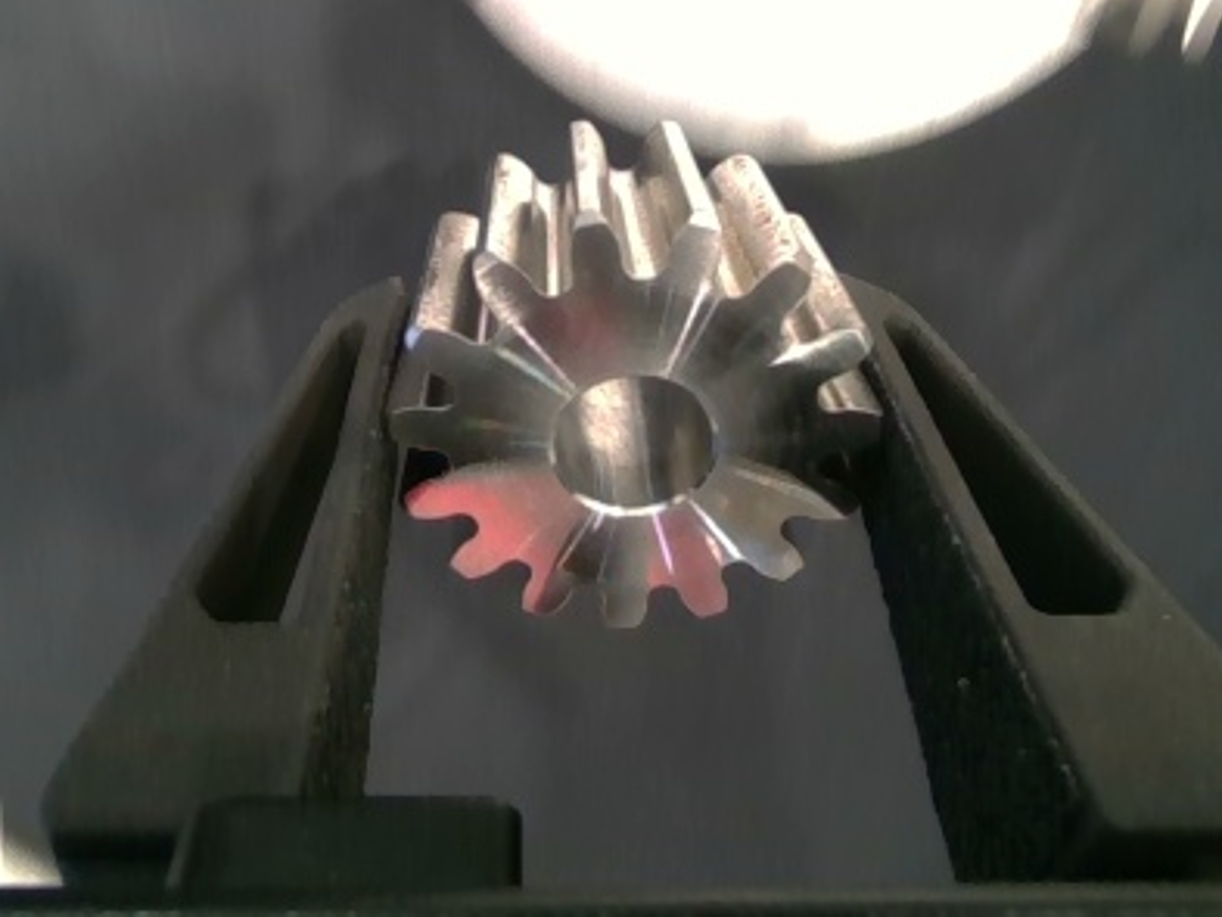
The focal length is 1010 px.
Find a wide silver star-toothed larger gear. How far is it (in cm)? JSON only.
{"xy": [626, 377], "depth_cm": 10.1}
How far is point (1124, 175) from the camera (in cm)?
17.8
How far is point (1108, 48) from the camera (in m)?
0.168
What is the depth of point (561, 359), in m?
0.097
